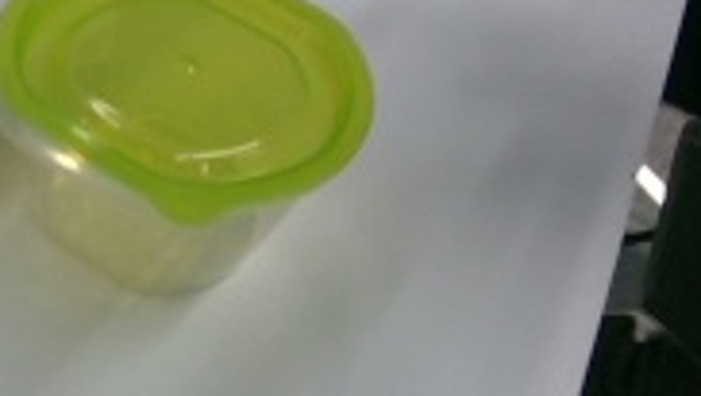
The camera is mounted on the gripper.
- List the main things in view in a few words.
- lidded plastic container, table, dark objects at right
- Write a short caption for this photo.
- Green-lidded plastic container on a white table
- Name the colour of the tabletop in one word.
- White
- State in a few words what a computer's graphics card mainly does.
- Renders images for display
- Answer this for the image: pixel 67,105 closer to the camera than pixel 294,313?
- Yes
